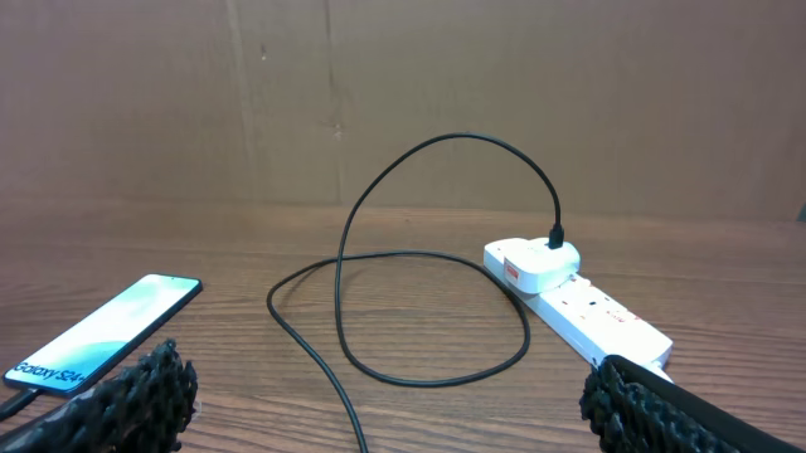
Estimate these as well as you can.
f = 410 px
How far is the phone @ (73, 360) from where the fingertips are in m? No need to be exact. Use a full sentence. The straight-line distance between the gripper tips and the phone is 0.38 m.
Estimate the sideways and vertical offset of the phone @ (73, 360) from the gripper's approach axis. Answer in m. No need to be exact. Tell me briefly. Go 0.28 m left and 0.18 m down.
